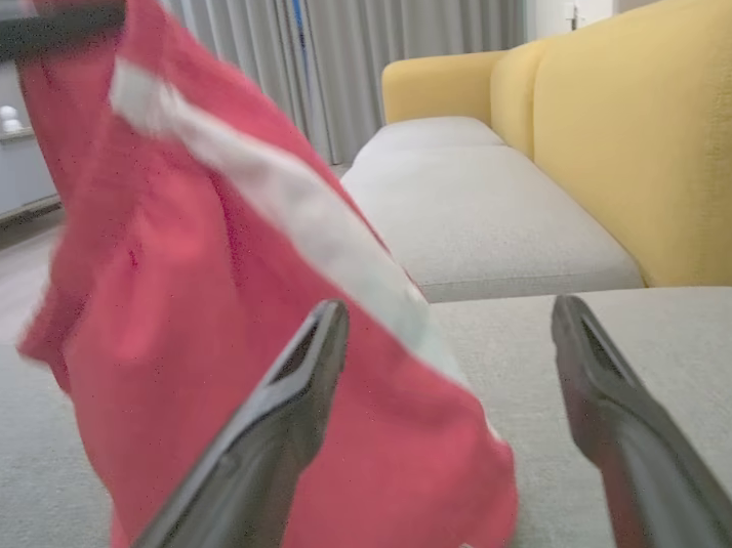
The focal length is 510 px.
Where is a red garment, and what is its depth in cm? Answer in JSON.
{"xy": [216, 236], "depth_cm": 18.4}
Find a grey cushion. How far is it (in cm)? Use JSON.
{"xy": [485, 228], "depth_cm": 76.0}
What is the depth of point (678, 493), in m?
0.062
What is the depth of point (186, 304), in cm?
17.5
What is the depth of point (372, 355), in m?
0.208
